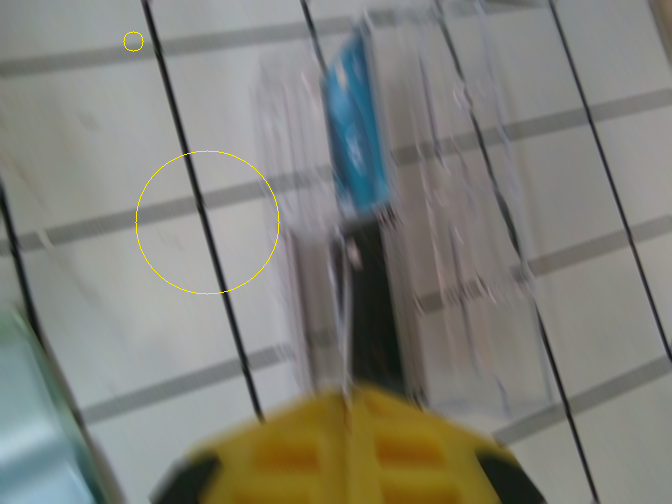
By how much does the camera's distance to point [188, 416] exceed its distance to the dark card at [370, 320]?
The camera's distance to point [188, 416] is greater than its distance to the dark card at [370, 320] by 0.03 m.

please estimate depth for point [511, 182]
The depth of point [511, 182] is 0.30 m.

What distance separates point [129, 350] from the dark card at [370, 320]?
The distance from point [129, 350] to the dark card at [370, 320] is 0.14 m.

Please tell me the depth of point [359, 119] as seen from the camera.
The camera's distance to point [359, 119] comes out to 0.21 m.

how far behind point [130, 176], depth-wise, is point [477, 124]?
Subtracting the depth of point [130, 176] from that of point [477, 124] gives 0.06 m.

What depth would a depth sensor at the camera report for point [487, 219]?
Point [487, 219] appears at a camera distance of 0.29 m.

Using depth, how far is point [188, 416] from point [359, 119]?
The Euclidean distance from point [188, 416] to point [359, 119] measures 0.19 m.

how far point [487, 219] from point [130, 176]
The estimated distance from point [130, 176] to point [487, 219] is 0.23 m.

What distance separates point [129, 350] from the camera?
Point [129, 350] is at a depth of 0.23 m.

